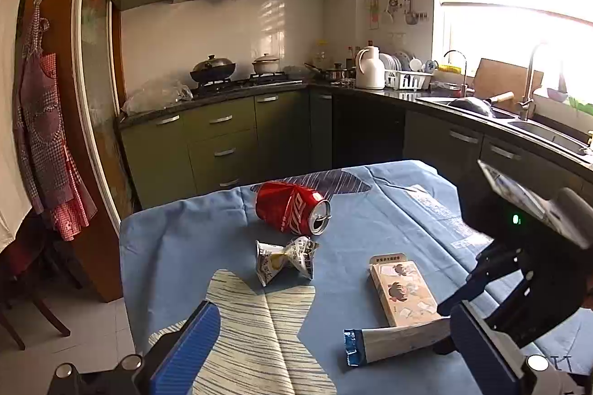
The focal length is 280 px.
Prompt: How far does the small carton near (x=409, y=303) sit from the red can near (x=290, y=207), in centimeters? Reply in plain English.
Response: The Euclidean distance from the red can near (x=290, y=207) to the small carton near (x=409, y=303) measures 21.6 centimeters.

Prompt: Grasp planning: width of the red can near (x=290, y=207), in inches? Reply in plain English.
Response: The red can near (x=290, y=207) measures 2.8 inches across.

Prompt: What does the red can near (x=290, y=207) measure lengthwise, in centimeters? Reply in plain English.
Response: A ruler laid along the red can near (x=290, y=207) would read about 11.8 centimeters.

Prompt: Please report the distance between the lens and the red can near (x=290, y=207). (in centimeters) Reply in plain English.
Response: The depth of the red can near (x=290, y=207) is 40.6 centimeters.

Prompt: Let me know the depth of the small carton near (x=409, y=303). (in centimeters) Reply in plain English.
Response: From the viewpoint of this photo, the small carton near (x=409, y=303) is 30.0 centimeters away.

